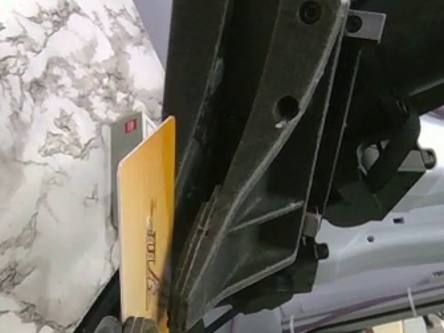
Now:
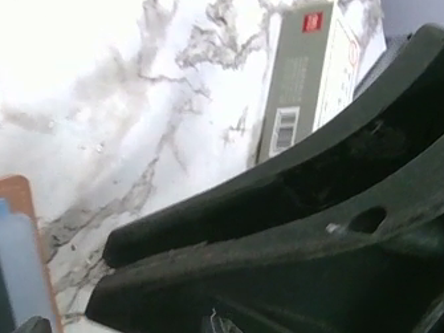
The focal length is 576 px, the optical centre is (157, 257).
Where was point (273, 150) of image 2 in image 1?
[122, 211]
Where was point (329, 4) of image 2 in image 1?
[139, 113]
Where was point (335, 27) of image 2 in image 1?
[147, 126]
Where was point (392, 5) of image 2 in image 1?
hidden
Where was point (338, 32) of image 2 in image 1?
[150, 130]
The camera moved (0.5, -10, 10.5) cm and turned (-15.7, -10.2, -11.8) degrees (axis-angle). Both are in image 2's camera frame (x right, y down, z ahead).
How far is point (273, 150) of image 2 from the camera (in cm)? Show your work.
Match in image 1: (122, 211)
Lens distortion: small
Without the rotation = (122, 211) rotated by (15.7, 10.2, 11.8) degrees = (254, 48)
Disparity in y = 48 - 150 = -102 px
Pixels from centre = 48 - 257 = -209 px
Depth = (focal length * move down - pixels from centre * move ahead) / disparity = (576 * (-10) - (-209) * 10.5) / (-102) = (-5760 - (-2194.5)) / (-102) = -3565.5 / (-102) = 35.0 cm
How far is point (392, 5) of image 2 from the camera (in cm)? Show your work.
Match in image 1: hidden, so can't triangulate
Depth by eye ≈ 55.8 cm
